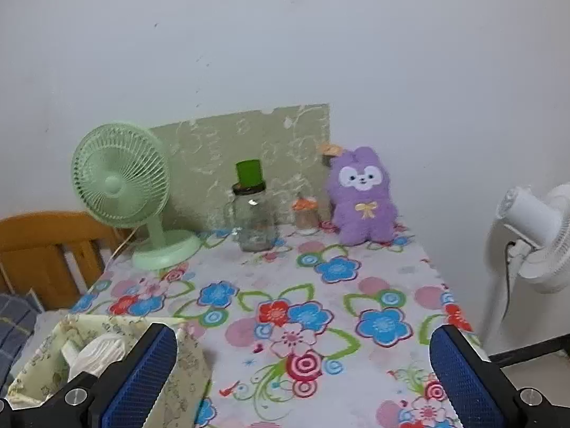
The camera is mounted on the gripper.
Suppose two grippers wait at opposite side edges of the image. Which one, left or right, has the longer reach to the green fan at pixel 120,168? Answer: right
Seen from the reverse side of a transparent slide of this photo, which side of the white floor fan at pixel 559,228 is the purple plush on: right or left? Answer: right
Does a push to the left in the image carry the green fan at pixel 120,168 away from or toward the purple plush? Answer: away from
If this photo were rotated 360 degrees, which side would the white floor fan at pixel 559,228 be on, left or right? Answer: right
